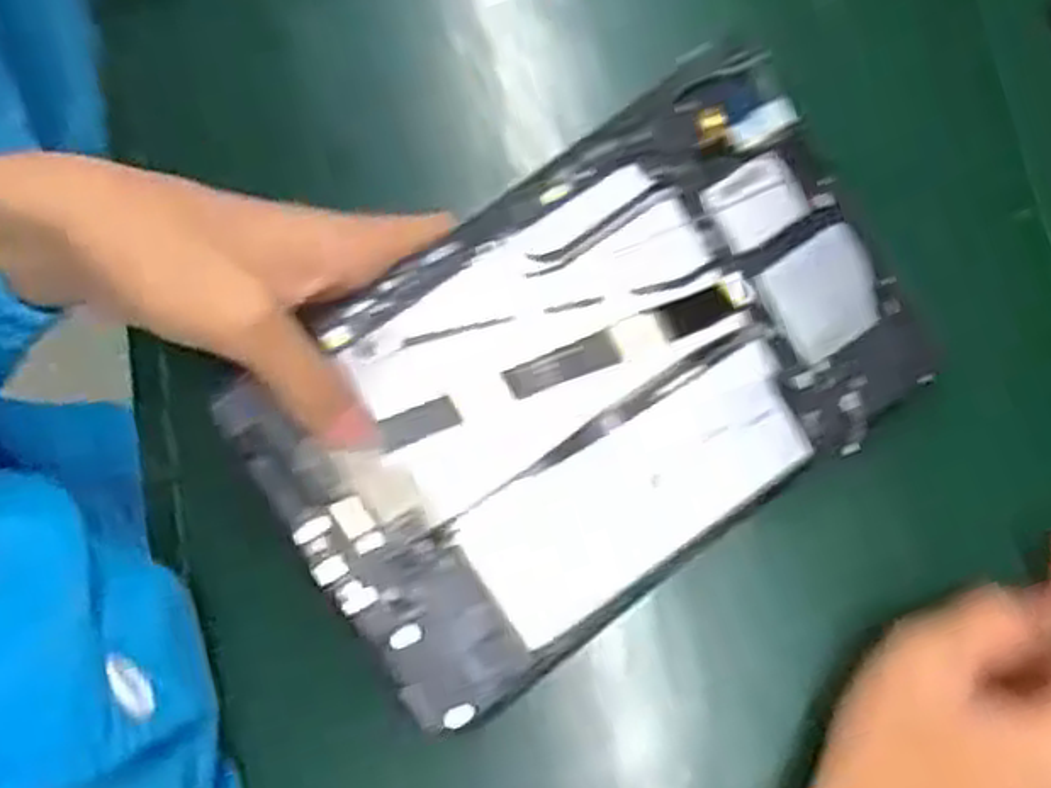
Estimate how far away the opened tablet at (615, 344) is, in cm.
41.2
